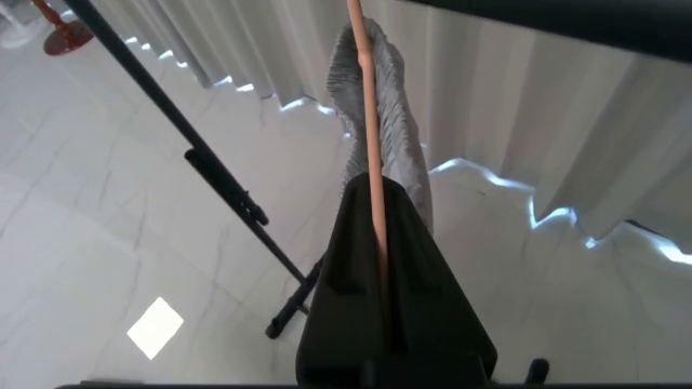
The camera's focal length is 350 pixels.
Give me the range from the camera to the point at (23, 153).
The depth is 1.83 m.
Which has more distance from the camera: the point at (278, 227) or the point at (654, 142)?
My answer is the point at (278, 227).
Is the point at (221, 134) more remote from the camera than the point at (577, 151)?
Yes
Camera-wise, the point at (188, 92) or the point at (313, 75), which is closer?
I'd say the point at (313, 75).
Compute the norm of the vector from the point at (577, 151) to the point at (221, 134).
Estimated: 1.47 m.
